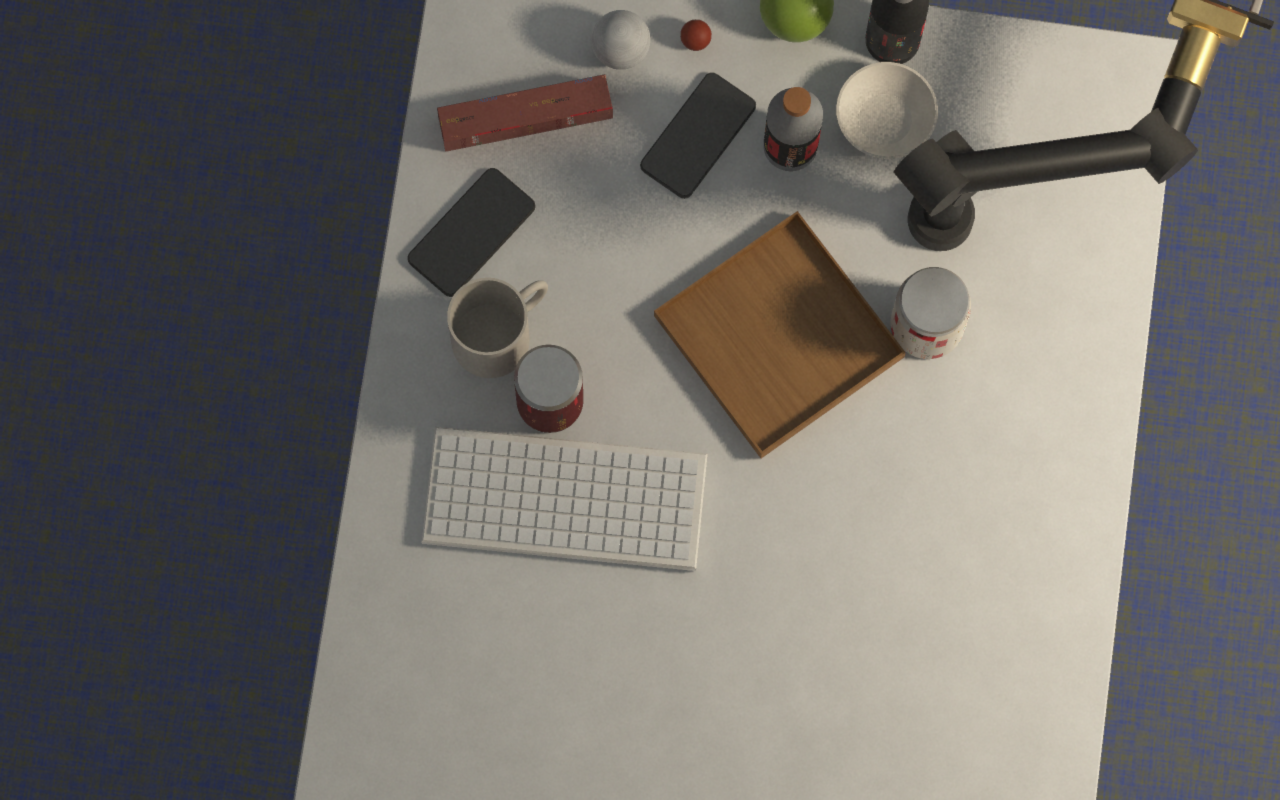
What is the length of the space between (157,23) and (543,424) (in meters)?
1.115

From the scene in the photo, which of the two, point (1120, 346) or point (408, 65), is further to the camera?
point (408, 65)

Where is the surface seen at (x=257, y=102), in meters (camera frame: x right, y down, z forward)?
(-0.500, -0.389, 4.888)

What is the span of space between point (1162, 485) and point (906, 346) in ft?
2.527

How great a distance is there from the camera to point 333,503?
15.619 feet

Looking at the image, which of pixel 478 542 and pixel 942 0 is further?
pixel 942 0

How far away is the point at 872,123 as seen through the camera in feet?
13.802

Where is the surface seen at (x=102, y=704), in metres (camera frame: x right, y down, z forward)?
(-0.675, 0.382, 4.697)

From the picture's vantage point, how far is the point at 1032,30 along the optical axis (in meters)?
4.239

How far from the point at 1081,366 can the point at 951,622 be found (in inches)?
12.79

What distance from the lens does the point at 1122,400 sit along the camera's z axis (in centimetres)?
413.6

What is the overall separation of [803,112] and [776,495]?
16.58 inches

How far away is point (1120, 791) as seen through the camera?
4.679 meters

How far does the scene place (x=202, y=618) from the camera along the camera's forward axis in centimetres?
472.4

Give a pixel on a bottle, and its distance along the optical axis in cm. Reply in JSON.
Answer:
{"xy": [792, 129], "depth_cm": 407.6}

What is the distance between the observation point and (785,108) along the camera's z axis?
405.1 cm

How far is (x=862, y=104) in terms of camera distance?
421.2cm

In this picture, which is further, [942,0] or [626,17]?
[942,0]
